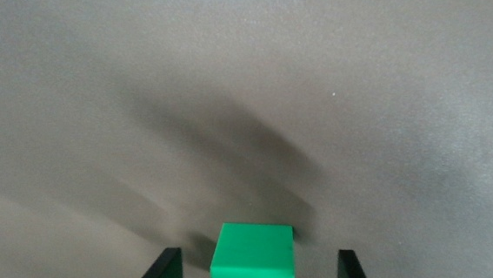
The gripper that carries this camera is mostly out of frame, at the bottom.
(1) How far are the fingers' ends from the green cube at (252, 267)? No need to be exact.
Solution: ~5 centimeters
